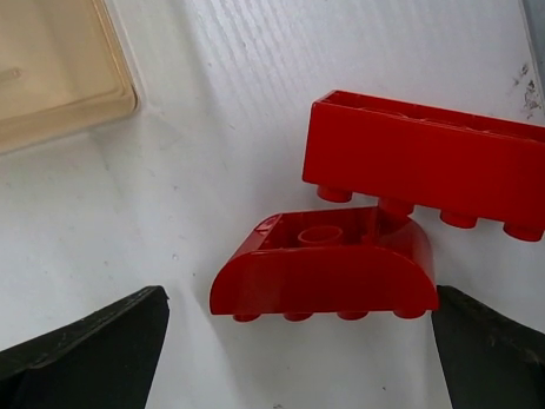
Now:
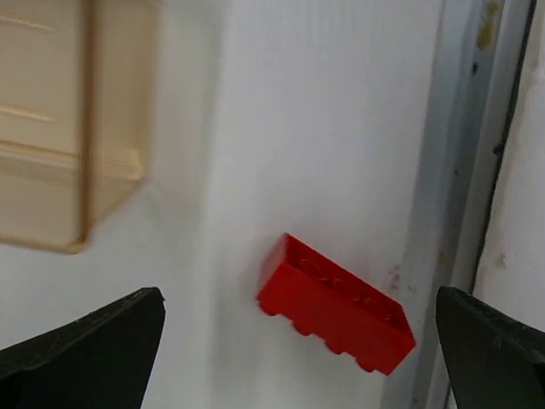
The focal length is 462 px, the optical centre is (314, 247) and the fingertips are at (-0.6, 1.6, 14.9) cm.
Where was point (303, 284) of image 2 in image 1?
[369, 129]
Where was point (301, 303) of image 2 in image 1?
[379, 162]
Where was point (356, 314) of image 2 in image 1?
[474, 148]
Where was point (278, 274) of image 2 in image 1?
[317, 121]
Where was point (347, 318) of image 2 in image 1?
[460, 158]
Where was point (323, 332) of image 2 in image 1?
[432, 199]
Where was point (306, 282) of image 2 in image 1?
[373, 124]
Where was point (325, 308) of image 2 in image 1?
[416, 155]
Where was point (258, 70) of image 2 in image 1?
out of view
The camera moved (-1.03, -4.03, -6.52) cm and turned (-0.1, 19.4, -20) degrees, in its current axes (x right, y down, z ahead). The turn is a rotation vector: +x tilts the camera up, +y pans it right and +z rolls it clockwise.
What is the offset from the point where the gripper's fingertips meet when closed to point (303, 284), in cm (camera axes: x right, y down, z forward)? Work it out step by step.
Match in image 1: (369, 129)
Lens distortion: small
With the camera's turn undone = (369, 129) rotated by (0.1, -19.4, 20) degrees = (252, 127)
Disparity in y = 127 - 284 = -157 px
Pixels from centre = 127 - 247 = -120 px
Depth = (focal length × move down - pixels from centre × move ahead) / disparity = (462 × (-4.03) - (-120) × (-6.52)) / (-157) = (-1861.86 - 782.4) / (-157) = -2644.26 / (-157) = 16.8 cm
Right of the camera = (x - centre x) × depth / focal length = (303 - 314) × 16.8 / 462 = -0.4 cm
Down from the camera = (y - centre y) × depth / focal length = (284 - 247) × 16.8 / 462 = 1.3 cm
From the fingertips = (right, down, depth) - fingertips = (-0.4, 1.3, 16.8) - (-0.6, 1.6, 14.9) = (0.2, -0.3, 1.9) cm
Would closing now pinch that exact spot? maybe
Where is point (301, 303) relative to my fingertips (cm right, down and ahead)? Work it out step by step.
Match in image 1: (379, 162)
Lens distortion: small
With the camera's turn undone = (379, 162) rotated by (0.1, -19.4, 20) degrees = (250, 161)
Disparity in y = 161 - 303 = -142 px
Pixels from centre = 161 - 247 = -86 px
Depth = (focal length × move down - pixels from centre × move ahead) / disparity = (462 × (-4.03) - (-86) × (-6.52)) / (-142) = (-1861.86 - 560.72) / (-142) = -2422.58 / (-142) = 17.1 cm
Right of the camera = (x - centre x) × depth / focal length = (301 - 314) × 17.1 / 462 = -0.5 cm
Down from the camera = (y - centre y) × depth / focal length = (303 - 247) × 17.1 / 462 = 2.1 cm
From the fingertips = (right, down, depth) - fingertips = (-0.5, 2.1, 17.1) - (-0.6, 1.6, 14.9) = (0.1, 0.5, 2.2) cm
Would closing now pinch that exact spot? no
